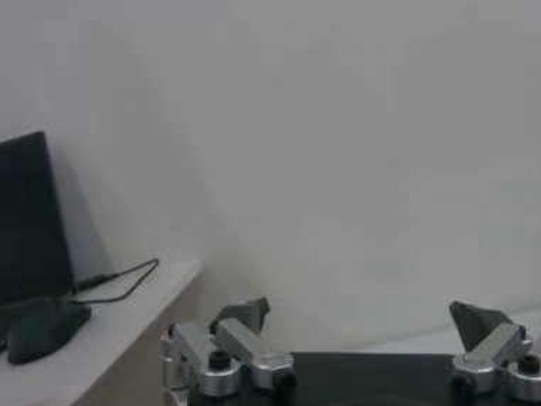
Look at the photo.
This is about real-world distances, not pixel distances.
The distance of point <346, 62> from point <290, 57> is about 0.080 meters.
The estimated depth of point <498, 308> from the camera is 0.668 meters.
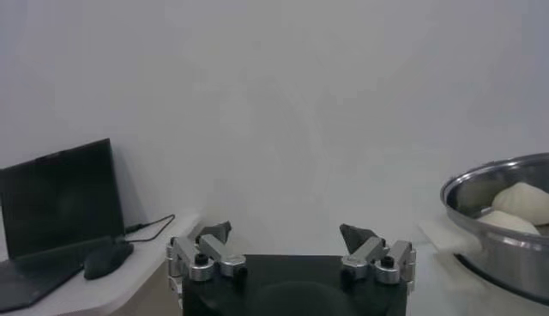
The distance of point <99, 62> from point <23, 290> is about 0.534 meters.
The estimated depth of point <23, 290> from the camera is 0.527 meters.
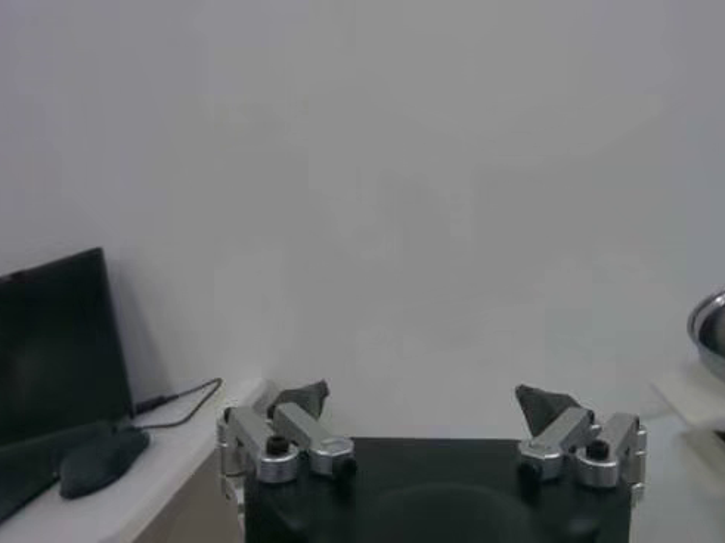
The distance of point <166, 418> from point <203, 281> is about 0.200 meters.
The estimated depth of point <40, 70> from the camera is 0.745 meters.
